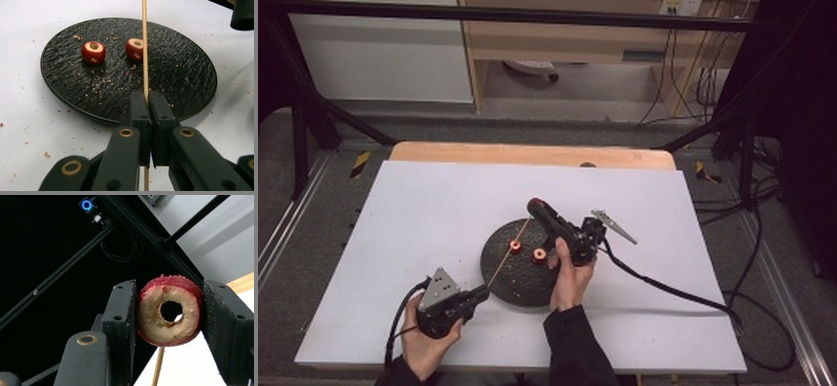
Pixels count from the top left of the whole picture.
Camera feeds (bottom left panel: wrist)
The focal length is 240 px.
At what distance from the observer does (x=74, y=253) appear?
4.831 ft

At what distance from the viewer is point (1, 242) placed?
51.77 inches

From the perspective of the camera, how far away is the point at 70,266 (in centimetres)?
142.4

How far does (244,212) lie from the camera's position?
1.414 metres

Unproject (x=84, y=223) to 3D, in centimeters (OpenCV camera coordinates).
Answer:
(-26.4, -42.1, 155.1)

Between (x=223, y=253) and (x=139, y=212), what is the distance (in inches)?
25.87

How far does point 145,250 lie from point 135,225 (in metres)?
0.194

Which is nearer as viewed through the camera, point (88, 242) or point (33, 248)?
point (33, 248)

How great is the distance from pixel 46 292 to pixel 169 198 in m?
1.045

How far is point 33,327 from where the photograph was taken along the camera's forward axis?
1273 millimetres

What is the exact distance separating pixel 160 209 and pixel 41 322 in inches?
44.98

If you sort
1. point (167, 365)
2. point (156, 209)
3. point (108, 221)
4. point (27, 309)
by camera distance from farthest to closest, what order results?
point (156, 209), point (108, 221), point (27, 309), point (167, 365)

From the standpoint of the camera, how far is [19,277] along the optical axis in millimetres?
1310

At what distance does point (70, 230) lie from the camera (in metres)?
1.504

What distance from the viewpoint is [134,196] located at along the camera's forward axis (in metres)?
1.595

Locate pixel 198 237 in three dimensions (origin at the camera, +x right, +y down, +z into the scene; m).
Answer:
(0.525, -0.389, 1.713)

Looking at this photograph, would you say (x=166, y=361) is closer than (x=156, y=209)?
Yes

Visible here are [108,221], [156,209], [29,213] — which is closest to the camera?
[29,213]

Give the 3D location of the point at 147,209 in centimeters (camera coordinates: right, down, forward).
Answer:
(14.1, -53.5, 160.4)

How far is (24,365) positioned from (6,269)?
19.23 inches

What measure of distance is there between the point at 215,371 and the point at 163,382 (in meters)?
0.130

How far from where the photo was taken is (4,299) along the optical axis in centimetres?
125.4

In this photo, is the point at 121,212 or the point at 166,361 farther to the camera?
the point at 121,212
